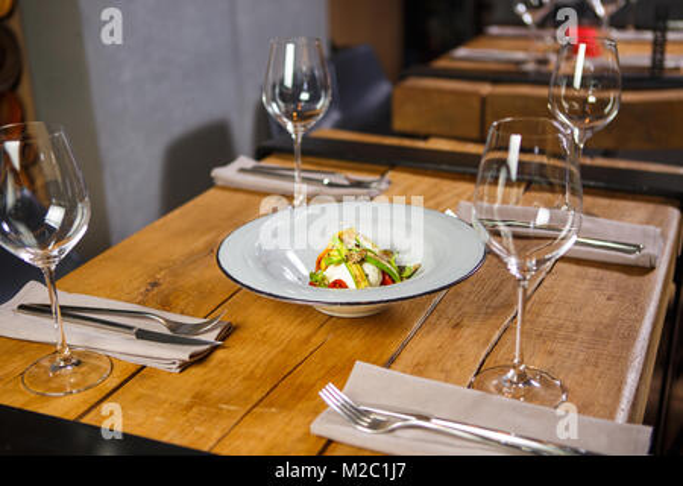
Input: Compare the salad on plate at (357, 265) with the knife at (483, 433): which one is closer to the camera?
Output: Looks like the knife.
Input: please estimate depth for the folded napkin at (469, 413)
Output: Approximately 90.3 cm.
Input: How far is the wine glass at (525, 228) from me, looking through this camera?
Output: Depth: 88.9 cm.
